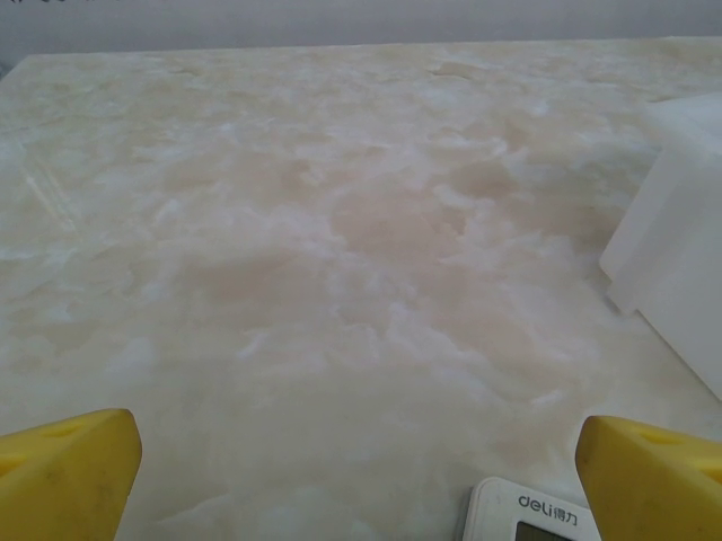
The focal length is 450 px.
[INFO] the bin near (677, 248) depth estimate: 16.0 centimeters
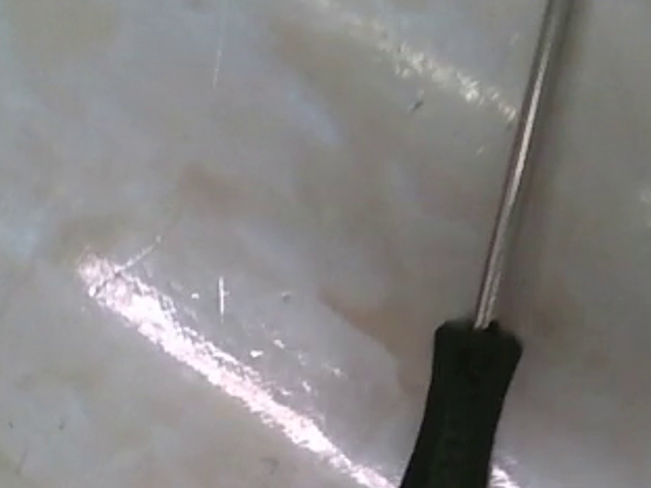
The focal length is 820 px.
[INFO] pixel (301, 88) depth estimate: 15.2 centimeters
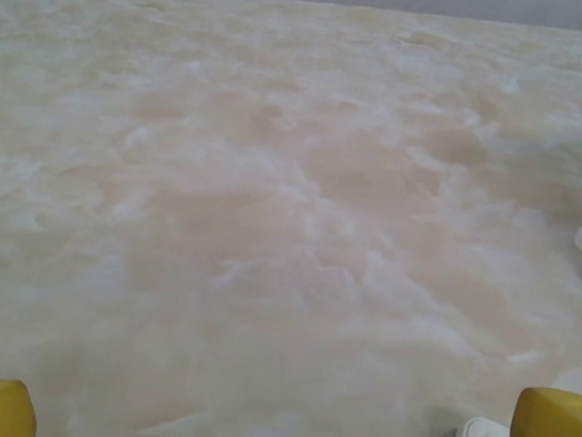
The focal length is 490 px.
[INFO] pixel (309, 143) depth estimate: 26.9 centimeters
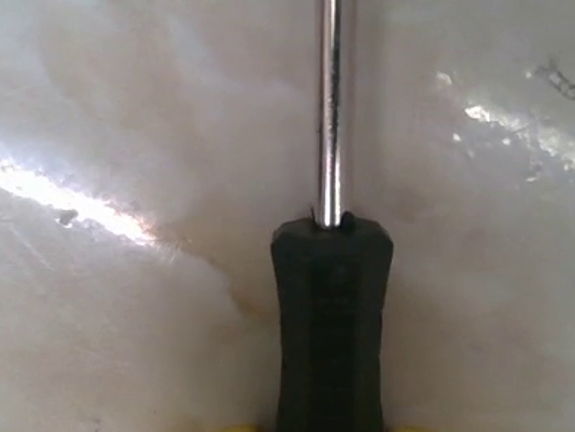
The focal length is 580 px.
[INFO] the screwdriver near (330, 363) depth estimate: 7.5 centimeters
